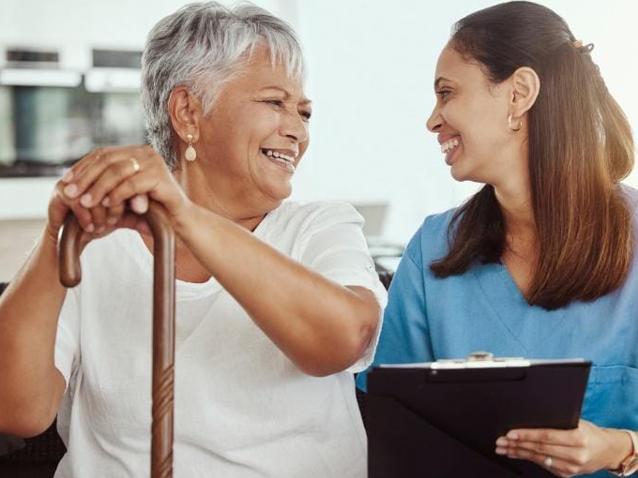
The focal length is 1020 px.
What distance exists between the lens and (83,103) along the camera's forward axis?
569 centimetres

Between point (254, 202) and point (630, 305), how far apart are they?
2.05 feet

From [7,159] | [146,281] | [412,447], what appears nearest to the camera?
[412,447]

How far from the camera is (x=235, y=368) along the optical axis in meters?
1.52

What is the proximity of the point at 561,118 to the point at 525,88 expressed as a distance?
80 millimetres

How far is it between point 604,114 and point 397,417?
78 cm

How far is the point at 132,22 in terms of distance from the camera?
19.4 ft

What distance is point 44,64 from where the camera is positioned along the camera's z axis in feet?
18.3

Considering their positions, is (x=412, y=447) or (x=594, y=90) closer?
(x=412, y=447)

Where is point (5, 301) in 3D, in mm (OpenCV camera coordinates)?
(-404, 80, 1333)

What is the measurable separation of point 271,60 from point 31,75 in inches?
167

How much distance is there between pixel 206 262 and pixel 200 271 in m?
0.41

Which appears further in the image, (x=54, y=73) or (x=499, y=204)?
(x=54, y=73)

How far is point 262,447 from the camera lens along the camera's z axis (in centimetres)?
151

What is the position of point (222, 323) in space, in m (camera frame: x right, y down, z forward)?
(-0.14, 0.13, 1.54)

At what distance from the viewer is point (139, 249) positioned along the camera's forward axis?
1.59m

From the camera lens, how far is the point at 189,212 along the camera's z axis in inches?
44.3

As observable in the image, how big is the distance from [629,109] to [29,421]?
11.3 ft

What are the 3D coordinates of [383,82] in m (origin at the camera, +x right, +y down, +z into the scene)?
(0.39, -0.96, 6.25)

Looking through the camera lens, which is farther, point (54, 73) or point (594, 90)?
point (54, 73)

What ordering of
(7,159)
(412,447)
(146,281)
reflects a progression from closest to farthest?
(412,447) < (146,281) < (7,159)

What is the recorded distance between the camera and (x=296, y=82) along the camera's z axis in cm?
164

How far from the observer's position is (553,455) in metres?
1.34
